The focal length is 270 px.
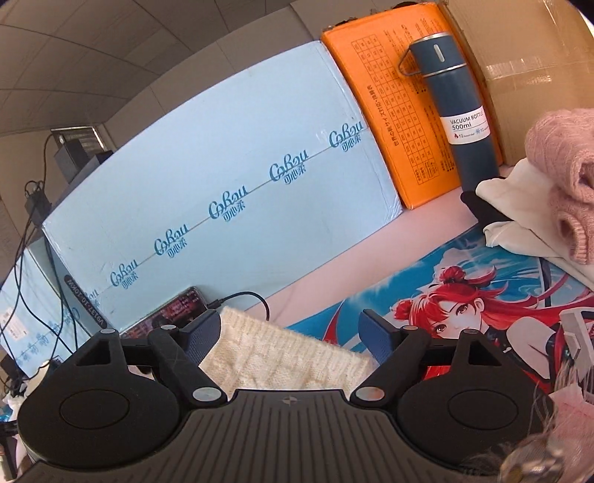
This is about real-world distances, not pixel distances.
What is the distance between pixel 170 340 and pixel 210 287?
0.289 meters

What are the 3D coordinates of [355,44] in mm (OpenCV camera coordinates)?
(93, -275, 293)

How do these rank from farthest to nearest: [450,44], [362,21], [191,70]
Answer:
[191,70] > [362,21] > [450,44]

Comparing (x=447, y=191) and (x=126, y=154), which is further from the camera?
(x=447, y=191)

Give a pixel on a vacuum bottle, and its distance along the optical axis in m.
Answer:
(457, 107), 0.266 m

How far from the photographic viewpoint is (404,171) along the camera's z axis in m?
0.366

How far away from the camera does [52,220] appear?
0.943ft

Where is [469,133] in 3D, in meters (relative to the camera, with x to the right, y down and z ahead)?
(0.232, -0.145, 0.276)

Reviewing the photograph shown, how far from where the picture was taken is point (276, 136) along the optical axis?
1.056 feet

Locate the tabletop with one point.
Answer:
[333, 275]

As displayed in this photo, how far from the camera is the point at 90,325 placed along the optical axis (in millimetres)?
376

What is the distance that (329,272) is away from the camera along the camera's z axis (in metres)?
0.368

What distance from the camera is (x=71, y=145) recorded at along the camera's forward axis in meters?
0.327

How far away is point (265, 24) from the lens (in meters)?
2.985

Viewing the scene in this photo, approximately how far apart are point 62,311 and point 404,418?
0.493 m

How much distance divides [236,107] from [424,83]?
26.5 centimetres

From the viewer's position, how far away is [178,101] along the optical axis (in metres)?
3.431

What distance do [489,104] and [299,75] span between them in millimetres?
286
